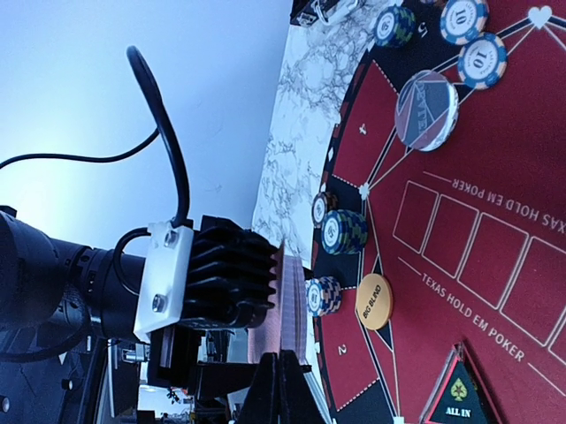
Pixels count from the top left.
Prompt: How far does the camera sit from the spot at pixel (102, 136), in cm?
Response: 60.9 cm

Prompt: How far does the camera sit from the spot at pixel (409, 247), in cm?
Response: 21.2 cm

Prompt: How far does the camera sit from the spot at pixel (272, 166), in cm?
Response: 58.7 cm

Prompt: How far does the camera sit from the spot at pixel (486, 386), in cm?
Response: 12.4 cm

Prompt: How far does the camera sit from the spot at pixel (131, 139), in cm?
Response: 62.8 cm

